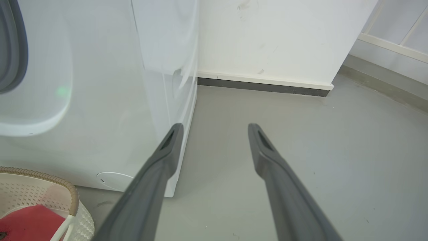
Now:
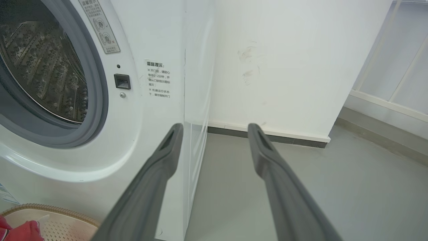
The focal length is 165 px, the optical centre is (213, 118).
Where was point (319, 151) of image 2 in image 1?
[321, 100]
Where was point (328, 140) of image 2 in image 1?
[331, 87]
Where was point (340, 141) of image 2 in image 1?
[343, 90]
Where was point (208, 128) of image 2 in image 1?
[198, 79]
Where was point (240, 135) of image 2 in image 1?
[236, 86]
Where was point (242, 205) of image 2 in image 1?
[237, 156]
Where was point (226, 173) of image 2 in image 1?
[220, 126]
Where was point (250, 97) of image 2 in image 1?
[246, 38]
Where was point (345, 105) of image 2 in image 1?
[350, 53]
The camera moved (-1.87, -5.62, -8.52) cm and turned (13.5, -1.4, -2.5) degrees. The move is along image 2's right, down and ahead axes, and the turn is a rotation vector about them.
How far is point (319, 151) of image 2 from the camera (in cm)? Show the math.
Match in image 1: (321, 100)
Lens distortion: small
With the camera's turn undone = (321, 100) rotated by (-13.5, 1.4, 2.5) degrees = (327, 144)
Parallax in x = 327 - 319 = 8 px, too small to triangulate
Estimated depth: about 93.5 cm
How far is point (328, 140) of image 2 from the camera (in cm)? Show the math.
Match in image 1: (331, 87)
Lens distortion: small
With the camera's turn undone = (331, 87) rotated by (-13.5, 1.4, 2.5) degrees = (336, 131)
Parallax in y = 131 - 140 = -9 px, too small to triangulate
Estimated depth: about 93.1 cm
